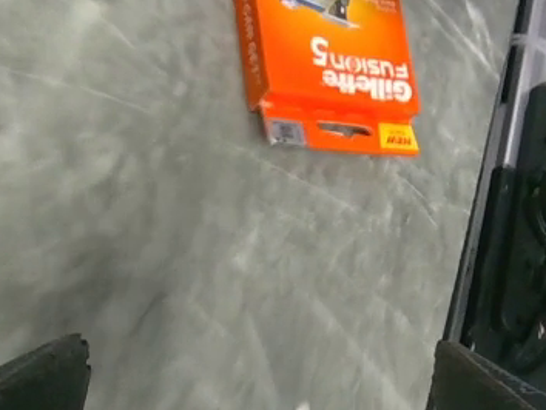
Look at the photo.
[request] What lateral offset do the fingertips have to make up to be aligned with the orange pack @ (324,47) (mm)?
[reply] That's 25 mm right.
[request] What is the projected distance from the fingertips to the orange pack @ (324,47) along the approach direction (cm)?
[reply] 22 cm more.
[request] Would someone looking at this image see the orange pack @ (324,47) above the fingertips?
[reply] Yes.
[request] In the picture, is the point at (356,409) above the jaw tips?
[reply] No.
